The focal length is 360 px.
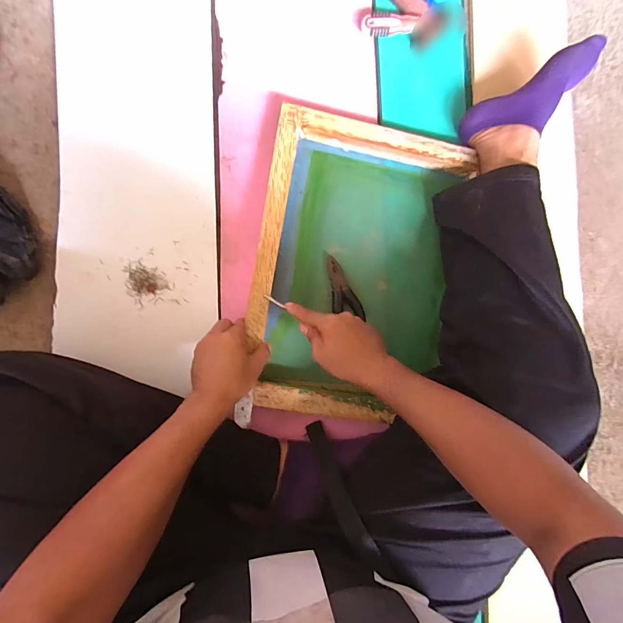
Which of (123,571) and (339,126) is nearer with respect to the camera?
(123,571)

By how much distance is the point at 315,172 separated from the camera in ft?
1.967

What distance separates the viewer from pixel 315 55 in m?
0.614

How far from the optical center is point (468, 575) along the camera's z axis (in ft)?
1.341

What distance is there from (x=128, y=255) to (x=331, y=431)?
16.37 inches

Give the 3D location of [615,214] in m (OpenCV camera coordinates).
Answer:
(0.576, -0.183, 0.683)

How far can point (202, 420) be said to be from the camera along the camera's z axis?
418mm

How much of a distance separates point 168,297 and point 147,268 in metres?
0.053

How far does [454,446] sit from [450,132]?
1.701 feet

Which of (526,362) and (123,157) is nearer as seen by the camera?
(526,362)

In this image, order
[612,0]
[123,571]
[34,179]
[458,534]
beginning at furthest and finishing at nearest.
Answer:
[612,0], [34,179], [458,534], [123,571]

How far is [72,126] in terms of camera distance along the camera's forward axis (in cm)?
54.4

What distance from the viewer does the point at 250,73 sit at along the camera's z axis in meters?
0.588

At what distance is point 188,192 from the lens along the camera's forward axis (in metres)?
0.572

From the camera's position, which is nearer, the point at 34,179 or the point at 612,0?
the point at 34,179

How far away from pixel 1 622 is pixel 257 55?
733 mm

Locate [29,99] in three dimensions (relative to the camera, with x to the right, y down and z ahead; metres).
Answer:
(-0.430, -0.323, 0.550)

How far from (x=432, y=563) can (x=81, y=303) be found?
579 millimetres

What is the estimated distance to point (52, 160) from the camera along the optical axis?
0.554 meters

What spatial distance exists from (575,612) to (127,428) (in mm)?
465

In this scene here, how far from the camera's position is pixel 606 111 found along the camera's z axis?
27.23 inches

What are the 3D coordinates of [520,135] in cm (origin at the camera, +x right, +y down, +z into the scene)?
(32.8, -27.7, 56.6)

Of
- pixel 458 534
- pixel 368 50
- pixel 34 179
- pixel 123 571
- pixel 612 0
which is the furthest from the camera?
pixel 612 0
